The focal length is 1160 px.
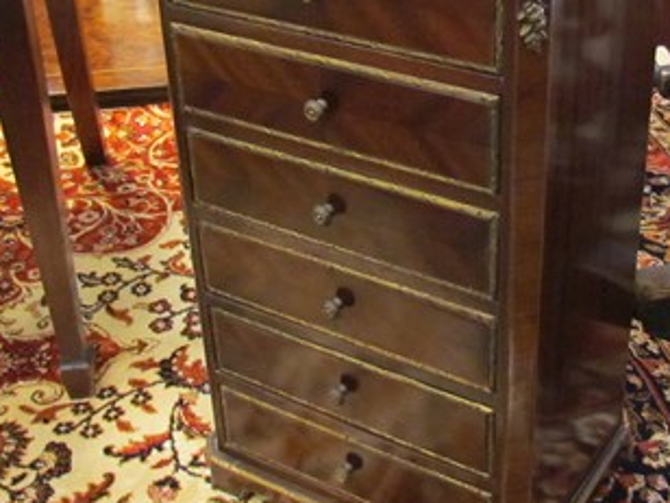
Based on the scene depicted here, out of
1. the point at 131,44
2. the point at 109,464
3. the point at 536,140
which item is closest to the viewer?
the point at 536,140

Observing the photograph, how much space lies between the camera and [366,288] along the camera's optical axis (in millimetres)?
984

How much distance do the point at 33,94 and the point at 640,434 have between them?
2.42 feet

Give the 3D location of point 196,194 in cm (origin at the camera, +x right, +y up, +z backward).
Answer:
(-12, 5, -105)

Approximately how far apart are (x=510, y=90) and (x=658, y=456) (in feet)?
1.86

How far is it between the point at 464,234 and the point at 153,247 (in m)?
0.84

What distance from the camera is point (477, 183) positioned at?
2.85 ft

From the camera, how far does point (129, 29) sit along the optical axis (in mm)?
2286

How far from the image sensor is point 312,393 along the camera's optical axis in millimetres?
1088

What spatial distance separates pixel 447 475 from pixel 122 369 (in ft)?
1.74

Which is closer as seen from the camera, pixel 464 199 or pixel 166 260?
pixel 464 199

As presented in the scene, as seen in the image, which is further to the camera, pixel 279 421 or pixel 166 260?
pixel 166 260

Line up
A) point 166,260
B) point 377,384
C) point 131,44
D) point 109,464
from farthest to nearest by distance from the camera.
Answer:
point 131,44 > point 166,260 > point 109,464 > point 377,384

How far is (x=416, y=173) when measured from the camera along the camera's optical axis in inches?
35.3

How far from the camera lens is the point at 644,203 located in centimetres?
167

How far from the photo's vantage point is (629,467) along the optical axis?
1211 mm

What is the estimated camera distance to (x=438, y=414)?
1.00 metres

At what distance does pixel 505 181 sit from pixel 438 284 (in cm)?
12

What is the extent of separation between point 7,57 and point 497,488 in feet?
2.10

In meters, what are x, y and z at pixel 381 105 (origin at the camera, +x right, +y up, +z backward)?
(0.04, 0.11, -0.89)

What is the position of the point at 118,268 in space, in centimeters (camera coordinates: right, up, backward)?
(-29, -2, -161)

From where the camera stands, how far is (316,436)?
3.64 feet

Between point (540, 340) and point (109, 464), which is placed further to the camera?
point (109, 464)
